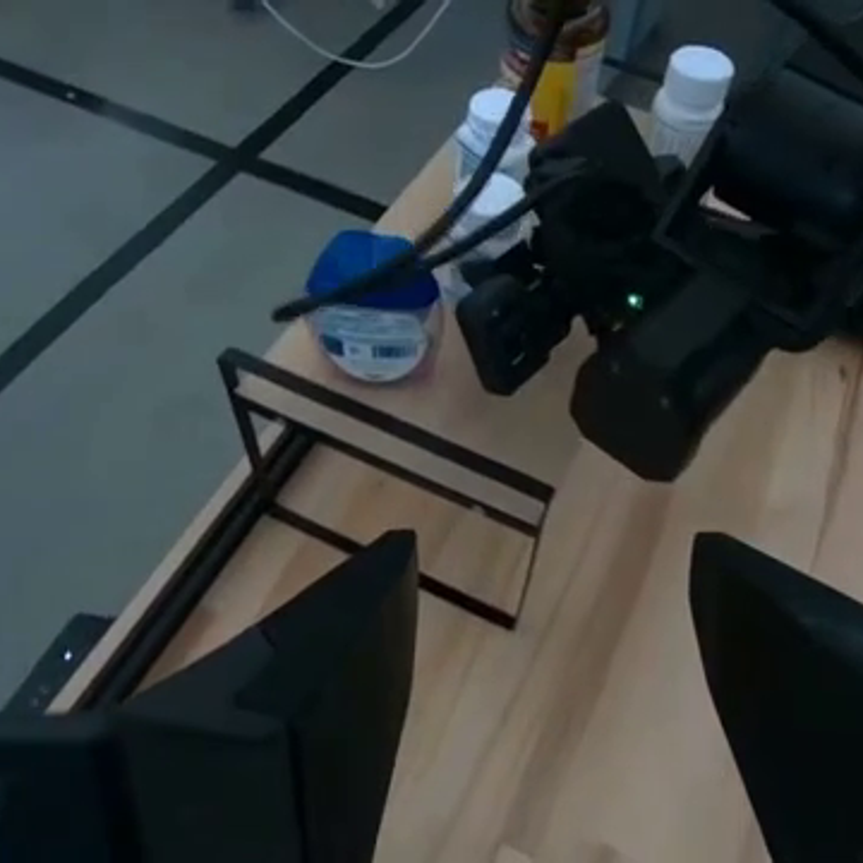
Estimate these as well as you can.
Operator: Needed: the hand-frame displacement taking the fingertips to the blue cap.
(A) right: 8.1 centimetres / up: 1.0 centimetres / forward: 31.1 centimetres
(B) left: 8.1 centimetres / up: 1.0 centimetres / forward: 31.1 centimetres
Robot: B
